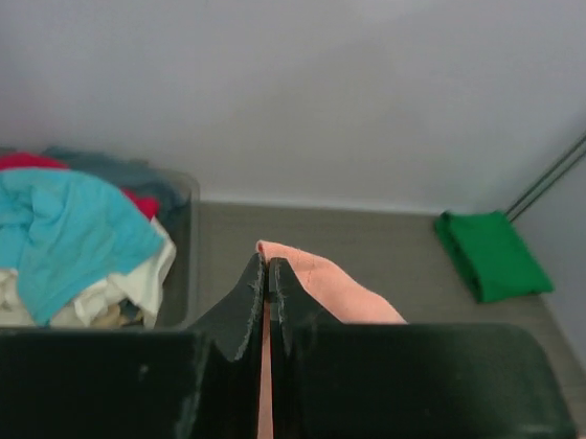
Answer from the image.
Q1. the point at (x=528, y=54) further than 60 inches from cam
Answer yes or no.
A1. No.

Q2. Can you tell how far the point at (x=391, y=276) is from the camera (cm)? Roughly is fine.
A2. 87

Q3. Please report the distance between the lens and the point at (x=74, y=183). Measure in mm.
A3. 612

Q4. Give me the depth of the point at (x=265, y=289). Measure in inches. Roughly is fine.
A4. 4

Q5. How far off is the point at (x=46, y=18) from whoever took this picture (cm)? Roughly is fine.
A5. 52

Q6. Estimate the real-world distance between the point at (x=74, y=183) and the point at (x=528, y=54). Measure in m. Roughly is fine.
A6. 0.77

